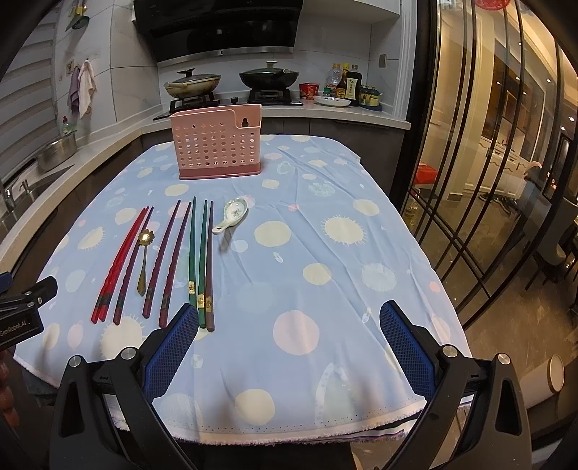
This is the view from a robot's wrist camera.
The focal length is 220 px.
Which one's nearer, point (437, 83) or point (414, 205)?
point (437, 83)

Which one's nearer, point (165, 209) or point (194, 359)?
point (194, 359)

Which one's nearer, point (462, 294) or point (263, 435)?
point (263, 435)

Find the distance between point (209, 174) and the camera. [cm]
43.8 centimeters

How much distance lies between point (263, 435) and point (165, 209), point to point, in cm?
36.6 centimeters

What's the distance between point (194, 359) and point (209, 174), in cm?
37.4 centimeters

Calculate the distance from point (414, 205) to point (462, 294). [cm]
56.7 centimeters

